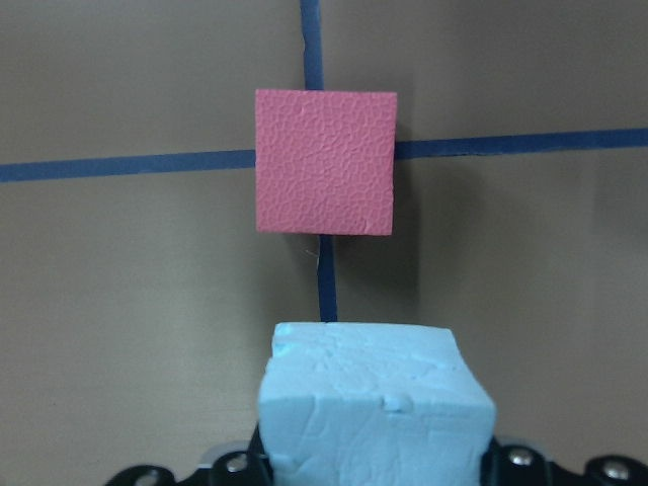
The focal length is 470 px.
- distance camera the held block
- 0.119 m
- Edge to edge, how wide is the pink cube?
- 0.058 m
